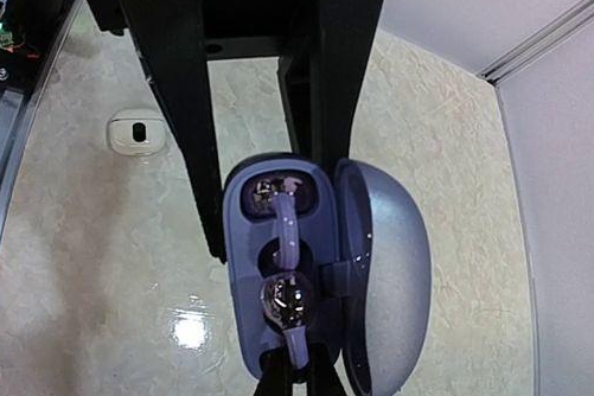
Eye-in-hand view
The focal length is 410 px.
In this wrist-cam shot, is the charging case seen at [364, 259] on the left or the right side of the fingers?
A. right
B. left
A
